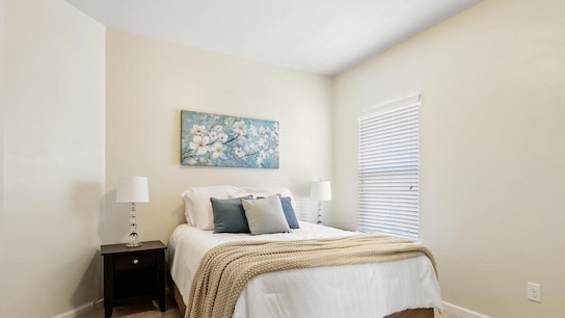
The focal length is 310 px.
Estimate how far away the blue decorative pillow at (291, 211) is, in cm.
307.8
